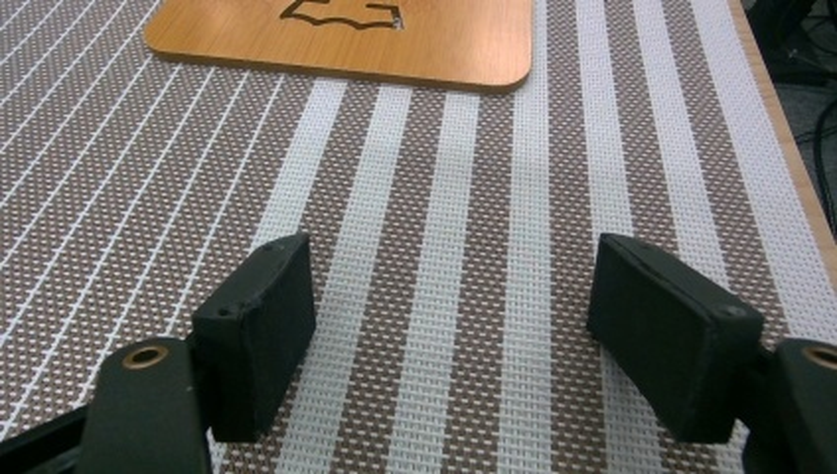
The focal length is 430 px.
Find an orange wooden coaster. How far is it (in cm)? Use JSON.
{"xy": [449, 44], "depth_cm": 15.2}
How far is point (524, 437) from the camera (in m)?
0.092
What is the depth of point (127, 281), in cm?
11.0
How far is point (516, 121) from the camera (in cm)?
13.8
